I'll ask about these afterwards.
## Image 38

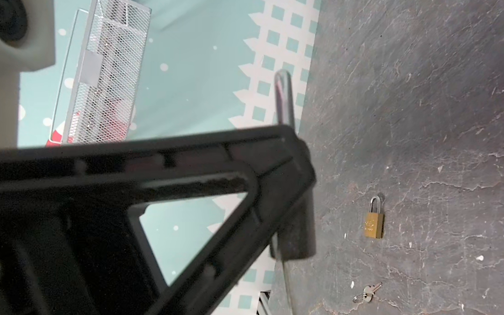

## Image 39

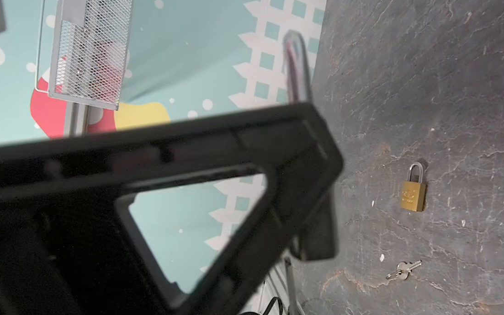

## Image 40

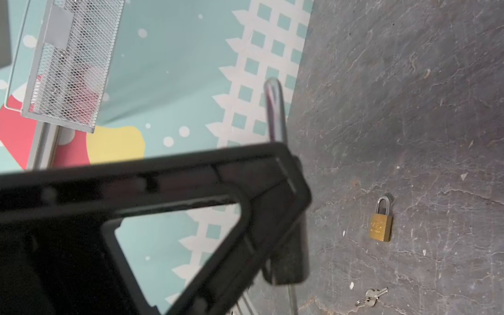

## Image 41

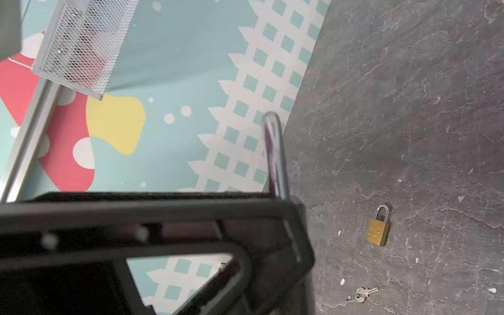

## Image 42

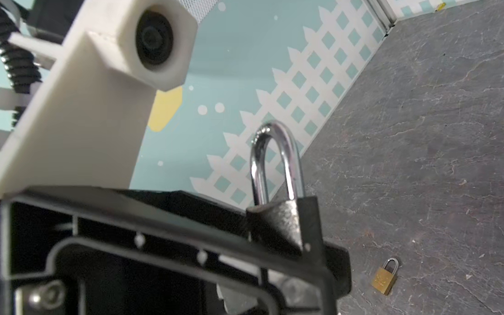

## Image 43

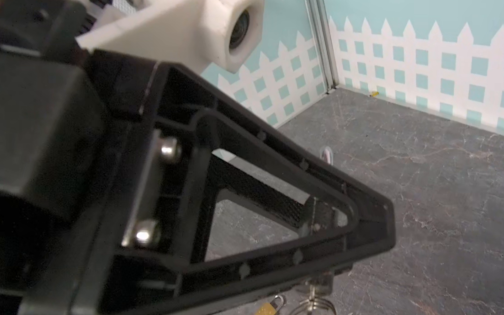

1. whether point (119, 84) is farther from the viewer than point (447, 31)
no
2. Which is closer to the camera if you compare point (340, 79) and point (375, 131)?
point (375, 131)
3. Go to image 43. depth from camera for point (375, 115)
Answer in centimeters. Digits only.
66.5
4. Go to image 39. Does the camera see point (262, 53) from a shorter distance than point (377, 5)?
no
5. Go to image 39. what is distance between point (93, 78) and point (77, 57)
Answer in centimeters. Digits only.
3.2
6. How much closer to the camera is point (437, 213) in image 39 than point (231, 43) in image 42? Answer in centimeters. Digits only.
46.5
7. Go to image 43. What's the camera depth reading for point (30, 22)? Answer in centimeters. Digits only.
7.5
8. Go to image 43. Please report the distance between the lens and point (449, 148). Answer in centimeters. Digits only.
49.9
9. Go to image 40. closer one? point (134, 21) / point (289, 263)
point (289, 263)
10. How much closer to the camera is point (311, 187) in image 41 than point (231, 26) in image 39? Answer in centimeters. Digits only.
18.4
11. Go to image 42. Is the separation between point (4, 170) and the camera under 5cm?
no
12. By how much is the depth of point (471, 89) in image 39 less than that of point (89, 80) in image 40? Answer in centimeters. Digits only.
30.9
